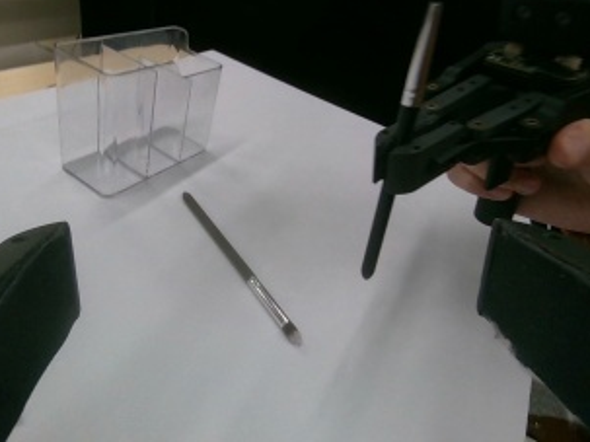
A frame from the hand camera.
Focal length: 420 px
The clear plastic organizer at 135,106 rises 9.9 cm from the table.
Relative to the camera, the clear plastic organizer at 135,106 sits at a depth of 29.9 cm.
